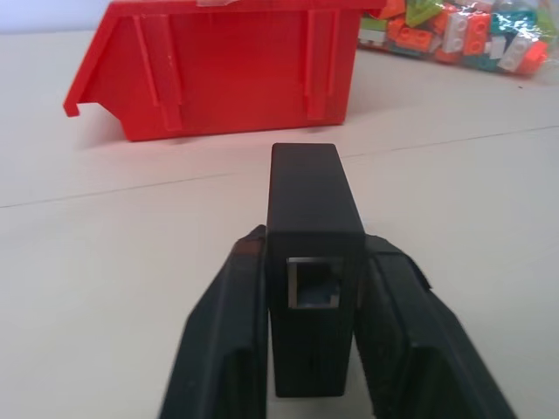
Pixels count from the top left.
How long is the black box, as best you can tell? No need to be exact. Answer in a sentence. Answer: The estimated length of the black box is 7 cm.
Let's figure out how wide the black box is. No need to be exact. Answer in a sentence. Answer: The real-world width of the black box is close to 2 cm.
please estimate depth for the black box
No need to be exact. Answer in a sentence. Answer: Along the camera's viewing axis, the black box is 7 cm out.
